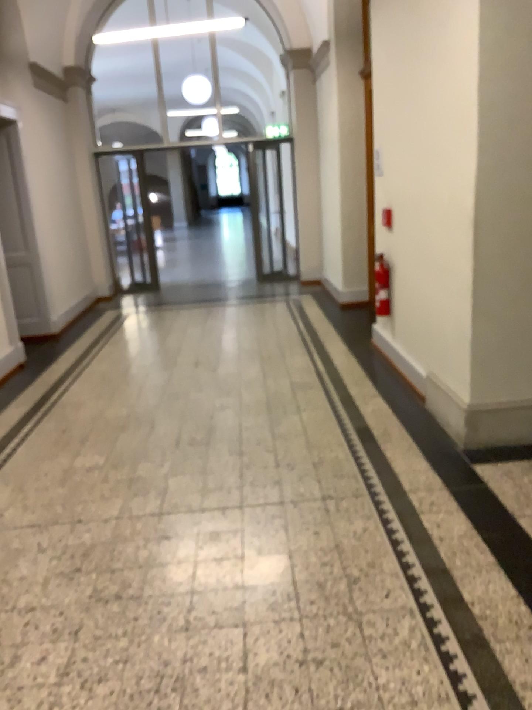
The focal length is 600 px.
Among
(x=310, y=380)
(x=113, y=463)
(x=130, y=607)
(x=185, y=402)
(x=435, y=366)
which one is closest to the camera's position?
(x=130, y=607)

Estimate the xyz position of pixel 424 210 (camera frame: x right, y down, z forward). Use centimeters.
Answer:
(101, -87, 379)

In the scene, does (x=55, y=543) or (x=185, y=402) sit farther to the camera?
(x=185, y=402)

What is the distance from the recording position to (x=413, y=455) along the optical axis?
3328mm

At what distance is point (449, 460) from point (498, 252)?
1138mm

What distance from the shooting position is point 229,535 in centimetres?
268

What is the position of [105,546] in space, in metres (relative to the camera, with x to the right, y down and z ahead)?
(-0.71, 0.89, 2.67)

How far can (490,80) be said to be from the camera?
290 cm

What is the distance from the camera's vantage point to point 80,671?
1974mm

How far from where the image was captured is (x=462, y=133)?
9.93 ft

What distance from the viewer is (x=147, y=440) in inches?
150

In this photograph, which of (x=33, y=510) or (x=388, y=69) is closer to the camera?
(x=33, y=510)

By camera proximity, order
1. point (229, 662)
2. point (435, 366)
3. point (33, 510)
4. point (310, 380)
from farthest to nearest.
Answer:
point (310, 380) → point (435, 366) → point (33, 510) → point (229, 662)

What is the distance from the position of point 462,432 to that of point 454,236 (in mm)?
1101

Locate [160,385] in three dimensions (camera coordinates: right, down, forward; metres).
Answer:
(-0.85, 0.31, 4.86)

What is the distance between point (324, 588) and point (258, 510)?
2.15 feet

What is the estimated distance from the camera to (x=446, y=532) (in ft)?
8.48

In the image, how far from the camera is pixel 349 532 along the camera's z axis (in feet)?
8.66

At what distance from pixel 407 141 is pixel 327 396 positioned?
73.2 inches

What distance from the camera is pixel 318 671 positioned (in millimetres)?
1897

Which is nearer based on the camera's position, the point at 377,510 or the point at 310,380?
the point at 377,510

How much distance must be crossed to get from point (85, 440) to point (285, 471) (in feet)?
4.63

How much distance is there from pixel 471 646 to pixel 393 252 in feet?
10.5
